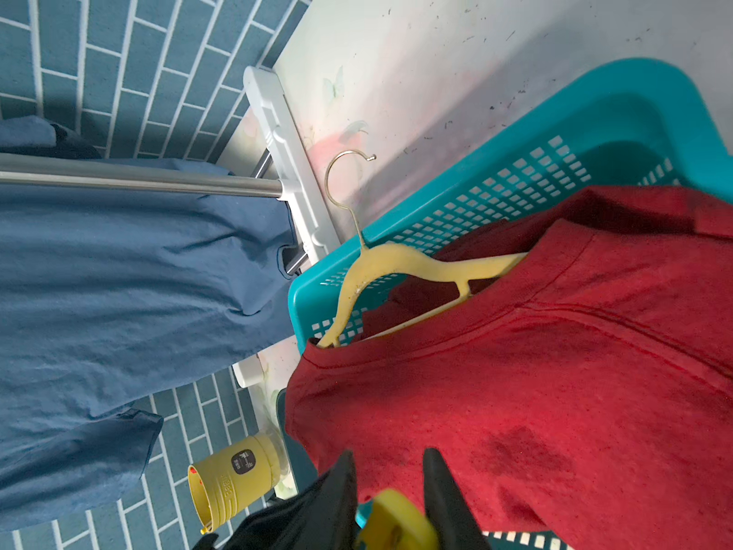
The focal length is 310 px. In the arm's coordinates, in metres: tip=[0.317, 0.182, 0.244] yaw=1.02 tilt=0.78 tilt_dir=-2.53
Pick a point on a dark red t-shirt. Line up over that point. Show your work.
Dark red t-shirt: at (605, 381)
Where the gripper would land: (518, 352)
Offset right in the picture ≈ 0.042 m
Offset up in the picture ≈ -0.002 m
Picture right, in the arm's axes = (cos(yaw), sin(yaw)) = (cos(1.02), sin(1.02)) = (0.523, 0.852)
Picture up, in the arm's axes = (-sin(yaw), cos(yaw)) = (-0.852, 0.523)
Move = offset right × picture right + offset up × picture up = 0.042 × (0.523, 0.852) + (-0.002) × (-0.852, 0.523) = (0.024, 0.035) m
Target = tip + move = (0.317, 0.182) + (0.024, 0.035) = (0.341, 0.217) m
Length of the move = √(0.024² + 0.035²) = 0.042 m
Lined up before the move (within 0.02 m)? 0.042 ≥ 0.02, so no
